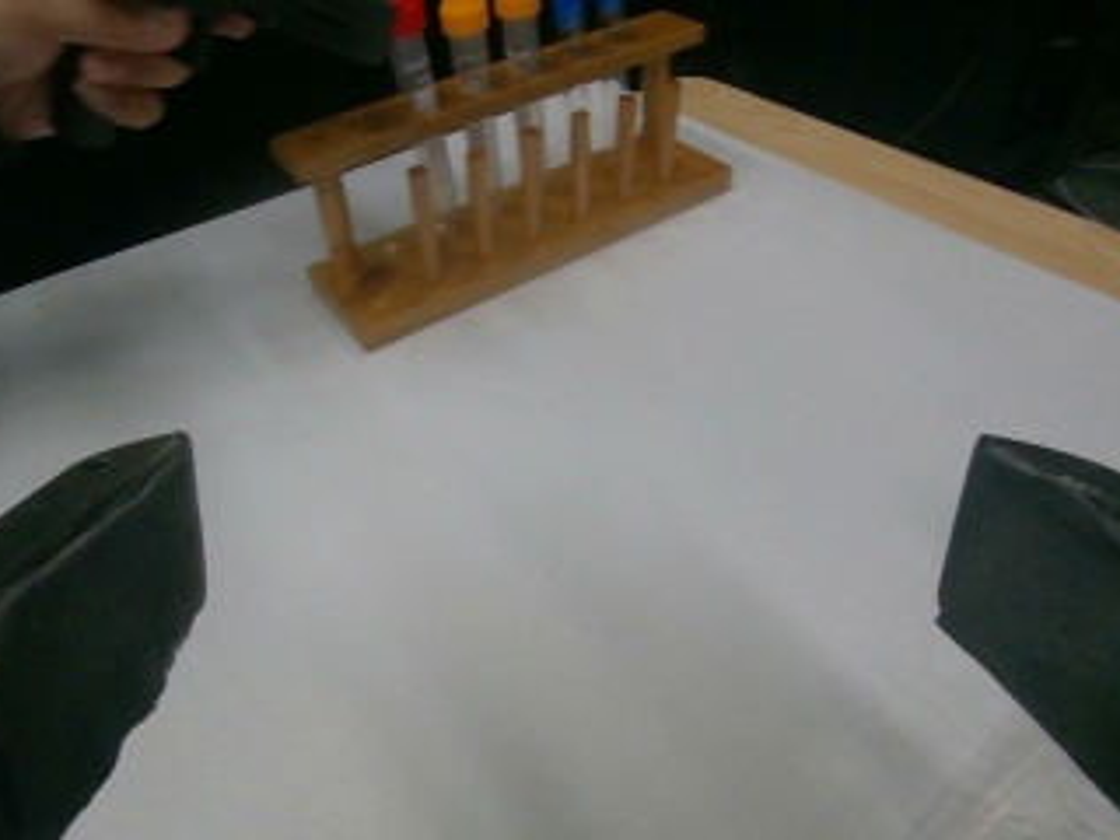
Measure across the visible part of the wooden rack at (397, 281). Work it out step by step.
Real size ≈ 19.7 cm
Edges: (329, 241), (674, 126)
Size in pixels = √((674 - 329)² + (241 - 126)²) = 364 px
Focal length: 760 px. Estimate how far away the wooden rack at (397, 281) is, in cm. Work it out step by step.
Depth = focal length · real size / size in pixels = 760 · 19.7 / 364 = 41.1 cm
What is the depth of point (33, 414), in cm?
34.9
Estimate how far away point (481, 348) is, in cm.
35.9
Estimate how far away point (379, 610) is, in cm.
26.3
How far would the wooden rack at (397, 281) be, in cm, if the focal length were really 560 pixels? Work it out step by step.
Depth = focal length · real size / size in pixels = 560 · 19.7 / 364 = 30.3 cm
